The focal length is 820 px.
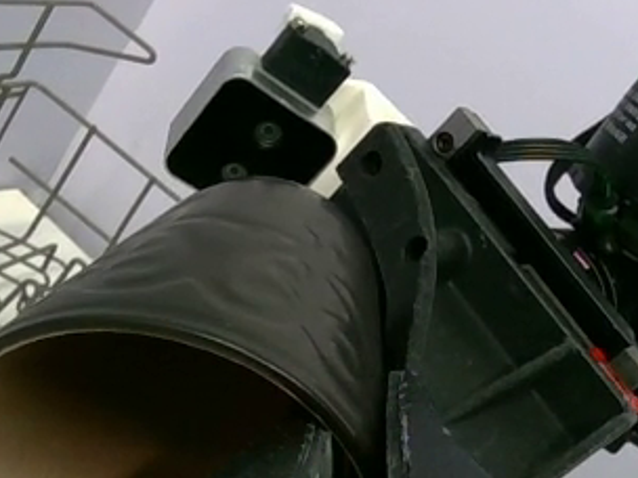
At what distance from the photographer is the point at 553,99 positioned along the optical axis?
2.230 ft

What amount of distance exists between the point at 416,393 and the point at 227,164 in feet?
0.501

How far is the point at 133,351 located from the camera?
0.543ft

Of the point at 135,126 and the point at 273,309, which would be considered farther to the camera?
the point at 135,126

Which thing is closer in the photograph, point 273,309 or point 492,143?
point 273,309

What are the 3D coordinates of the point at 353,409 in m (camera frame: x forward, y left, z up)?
(0.121, -0.005, -0.025)

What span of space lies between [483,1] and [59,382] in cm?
61.6

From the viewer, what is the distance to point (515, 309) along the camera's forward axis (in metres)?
0.200

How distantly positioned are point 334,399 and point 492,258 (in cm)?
9.5

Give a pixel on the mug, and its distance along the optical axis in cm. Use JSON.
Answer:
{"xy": [217, 302], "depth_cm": 12.6}

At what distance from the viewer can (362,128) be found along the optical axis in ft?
0.855

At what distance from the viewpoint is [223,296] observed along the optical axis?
0.128 m

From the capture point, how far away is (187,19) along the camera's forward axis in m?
0.806

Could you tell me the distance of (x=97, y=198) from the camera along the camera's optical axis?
2.879 feet

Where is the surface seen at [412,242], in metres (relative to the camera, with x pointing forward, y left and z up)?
(0.201, -0.023, -0.001)

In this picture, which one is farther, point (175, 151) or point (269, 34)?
point (269, 34)

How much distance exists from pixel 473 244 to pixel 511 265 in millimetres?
11

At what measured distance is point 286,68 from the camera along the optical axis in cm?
25.6
